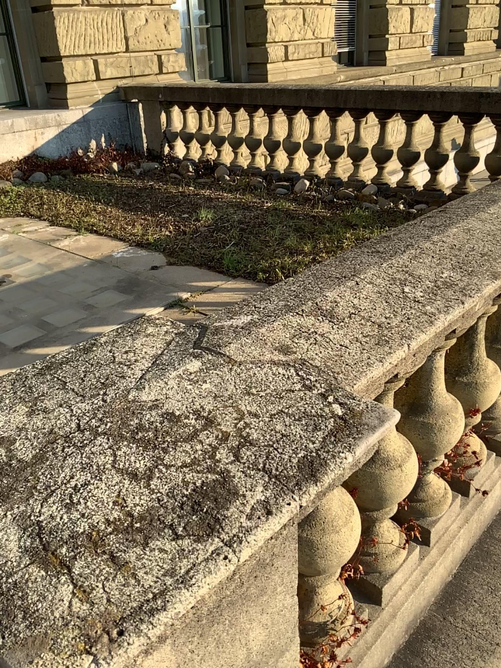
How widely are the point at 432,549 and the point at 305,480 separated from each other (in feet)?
4.03

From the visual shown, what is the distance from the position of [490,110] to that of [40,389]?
4.52 m

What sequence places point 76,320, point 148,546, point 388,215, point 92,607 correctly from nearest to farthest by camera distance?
point 92,607
point 148,546
point 76,320
point 388,215

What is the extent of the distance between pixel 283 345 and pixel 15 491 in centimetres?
44

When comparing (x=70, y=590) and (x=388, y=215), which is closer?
(x=70, y=590)

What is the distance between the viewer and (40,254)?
3889 mm

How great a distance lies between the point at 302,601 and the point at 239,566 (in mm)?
796

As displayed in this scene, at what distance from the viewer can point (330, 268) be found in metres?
1.19

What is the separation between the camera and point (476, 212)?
1.53 meters

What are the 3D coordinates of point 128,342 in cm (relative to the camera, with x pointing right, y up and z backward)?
(-20, -1, -96)

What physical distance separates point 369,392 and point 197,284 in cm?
233

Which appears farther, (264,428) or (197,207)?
(197,207)

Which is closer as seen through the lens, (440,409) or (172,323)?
(172,323)

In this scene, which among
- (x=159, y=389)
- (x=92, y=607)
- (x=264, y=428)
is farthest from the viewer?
(x=159, y=389)

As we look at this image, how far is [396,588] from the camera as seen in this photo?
1583 millimetres

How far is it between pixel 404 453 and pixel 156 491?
1.00 m

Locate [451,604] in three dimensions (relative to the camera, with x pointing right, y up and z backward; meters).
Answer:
(0.59, -0.79, -1.73)

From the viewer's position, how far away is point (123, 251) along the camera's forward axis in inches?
153

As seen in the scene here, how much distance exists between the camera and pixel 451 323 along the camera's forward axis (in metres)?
1.10

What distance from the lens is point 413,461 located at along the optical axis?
156cm

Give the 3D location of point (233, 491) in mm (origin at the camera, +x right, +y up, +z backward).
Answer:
(-18, -173, -648)

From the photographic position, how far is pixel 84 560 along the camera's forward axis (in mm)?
566

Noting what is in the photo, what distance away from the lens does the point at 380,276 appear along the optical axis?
116 centimetres
